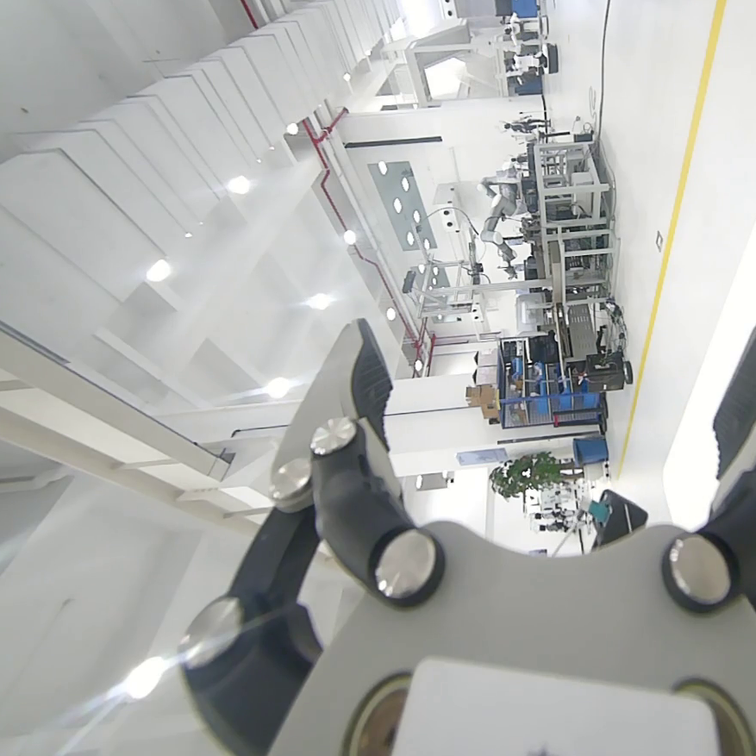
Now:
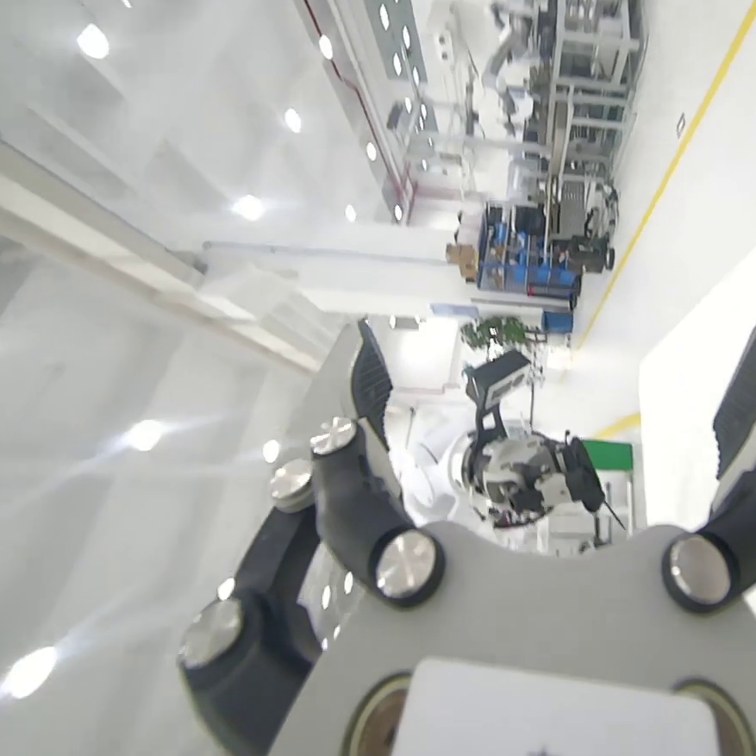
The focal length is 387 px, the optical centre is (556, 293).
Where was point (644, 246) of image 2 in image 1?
[656, 354]
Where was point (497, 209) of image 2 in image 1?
[511, 344]
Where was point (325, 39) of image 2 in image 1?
[349, 232]
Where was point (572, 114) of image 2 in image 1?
[564, 249]
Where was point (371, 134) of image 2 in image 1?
[391, 299]
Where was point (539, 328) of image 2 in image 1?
[573, 460]
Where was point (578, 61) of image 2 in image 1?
[561, 208]
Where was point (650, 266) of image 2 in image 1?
[667, 373]
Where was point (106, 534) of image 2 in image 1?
out of view
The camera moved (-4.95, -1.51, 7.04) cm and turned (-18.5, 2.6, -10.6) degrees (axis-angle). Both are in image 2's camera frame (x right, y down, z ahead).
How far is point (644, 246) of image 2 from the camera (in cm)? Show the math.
Match in image 1: (656, 354)
Lens distortion: small
Without the rotation = (656, 354) rotated by (18.5, -2.6, 10.6) degrees = (636, 244)
Disparity in x = 636 − 644 = -8 px, too small to triangulate
Estimated depth ≈ 319.3 cm
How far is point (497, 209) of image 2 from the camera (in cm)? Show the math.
Match in image 1: (511, 344)
Lens distortion: small
Without the rotation = (511, 344) rotated by (18.5, -2.6, 10.6) degrees = (495, 207)
Disparity in x = 495 − 497 = -2 px, too small to triangulate
Estimated depth ≈ 631.6 cm
